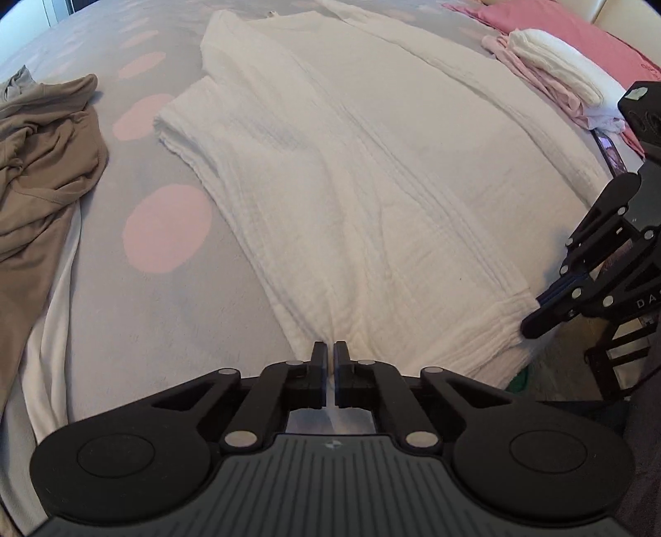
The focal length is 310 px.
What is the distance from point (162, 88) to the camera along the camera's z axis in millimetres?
263

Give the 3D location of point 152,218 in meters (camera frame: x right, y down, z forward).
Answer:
(-0.133, -0.043, 0.197)

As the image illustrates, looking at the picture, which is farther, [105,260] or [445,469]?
[105,260]

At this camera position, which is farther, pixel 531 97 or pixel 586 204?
pixel 531 97

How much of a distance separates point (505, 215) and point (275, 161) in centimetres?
19.3

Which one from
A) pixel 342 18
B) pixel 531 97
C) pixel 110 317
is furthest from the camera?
pixel 342 18

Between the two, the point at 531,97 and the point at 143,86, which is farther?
the point at 531,97

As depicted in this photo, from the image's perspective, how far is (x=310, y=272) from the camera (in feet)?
0.580

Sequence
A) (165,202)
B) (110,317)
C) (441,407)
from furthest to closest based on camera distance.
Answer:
(165,202), (110,317), (441,407)

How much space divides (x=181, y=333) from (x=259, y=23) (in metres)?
0.480

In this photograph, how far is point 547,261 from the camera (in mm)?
224

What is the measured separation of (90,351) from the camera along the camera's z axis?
153 mm

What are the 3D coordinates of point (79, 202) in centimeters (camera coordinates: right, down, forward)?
(-21.2, -6.2, 18.7)

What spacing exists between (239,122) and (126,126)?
0.459 ft

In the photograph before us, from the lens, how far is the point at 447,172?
0.244 meters

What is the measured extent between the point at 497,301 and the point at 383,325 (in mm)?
82

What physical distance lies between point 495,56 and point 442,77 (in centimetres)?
23.6

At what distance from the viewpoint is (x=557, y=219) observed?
9.72 inches

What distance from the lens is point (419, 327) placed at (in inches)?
6.99

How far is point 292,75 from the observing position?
0.248 m

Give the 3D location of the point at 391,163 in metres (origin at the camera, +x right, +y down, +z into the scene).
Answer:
(0.046, -0.088, 0.226)

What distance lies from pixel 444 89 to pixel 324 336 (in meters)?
0.341

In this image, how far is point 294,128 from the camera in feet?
0.695
